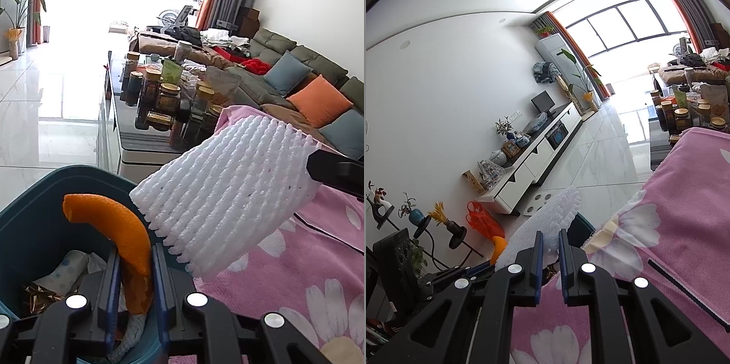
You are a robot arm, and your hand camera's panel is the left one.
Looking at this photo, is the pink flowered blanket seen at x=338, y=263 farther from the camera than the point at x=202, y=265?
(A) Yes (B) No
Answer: A
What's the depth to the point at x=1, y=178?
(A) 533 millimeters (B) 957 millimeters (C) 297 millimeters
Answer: B
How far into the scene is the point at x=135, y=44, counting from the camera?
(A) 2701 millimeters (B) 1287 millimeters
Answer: B
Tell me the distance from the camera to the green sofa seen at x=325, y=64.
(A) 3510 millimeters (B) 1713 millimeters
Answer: B
